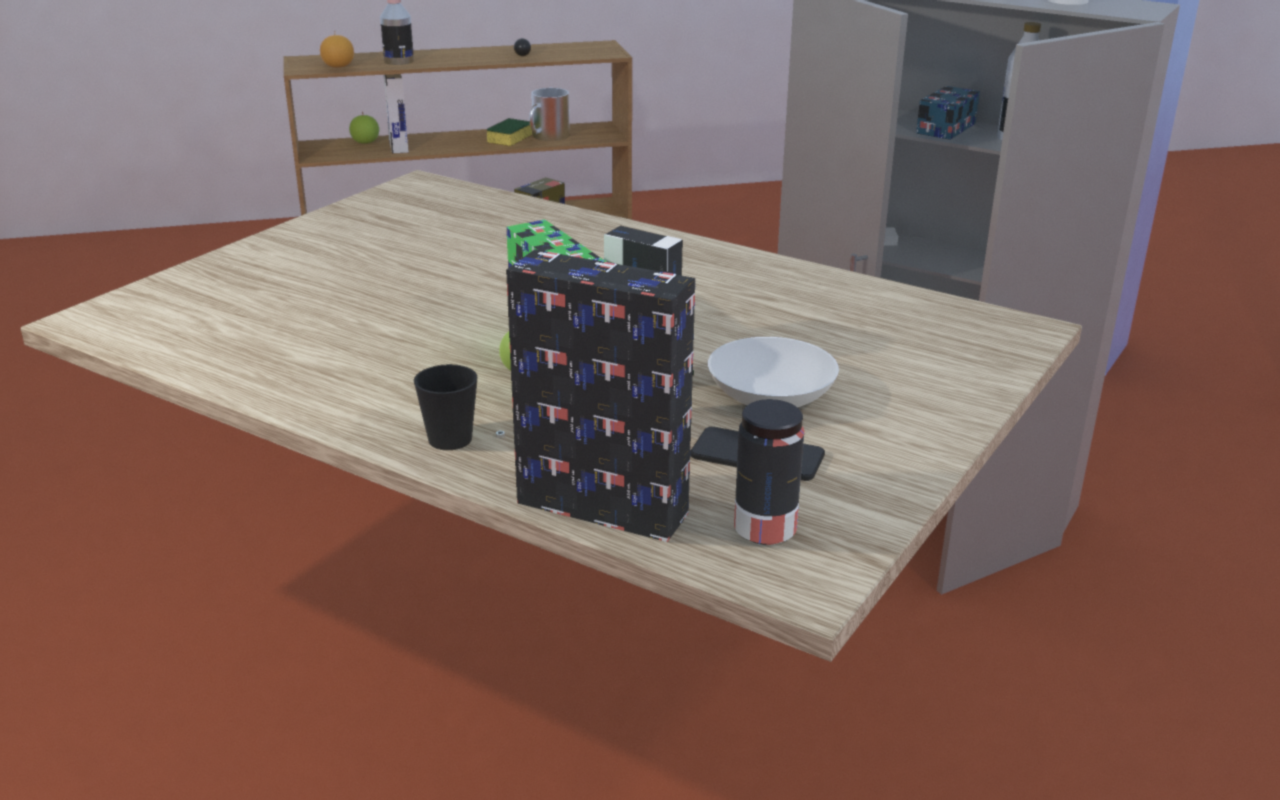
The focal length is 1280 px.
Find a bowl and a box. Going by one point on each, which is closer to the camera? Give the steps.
Bowl: at (772, 370), depth ~ 168.8 cm
Box: at (602, 390), depth ~ 130.1 cm
Compare the depths: 130.1 < 168.8
Closer to the camera: box
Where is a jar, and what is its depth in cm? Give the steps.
Pixel: (768, 471)
Opposite edges: (765, 544), (773, 399)
Span in pixels = sqrt((773 - 765)**2 + (544 - 399)**2) = 145 px
Actual span ~ 15.4 cm
Depth = focal length * actual span / span in pixels = 1280 * 15.4 / 145 = 135.9 cm
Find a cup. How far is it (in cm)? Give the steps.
Pixel: (447, 408)
Opposite edges: (446, 364), (446, 450)
Span in pixels = 450 - 364 = 86 px
Actual span ~ 10.5 cm
Depth = focal length * actual span / span in pixels = 1280 * 10.5 / 86 = 156.3 cm
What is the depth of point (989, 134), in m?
2.426
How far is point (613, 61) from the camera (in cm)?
289.4
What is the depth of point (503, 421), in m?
1.582
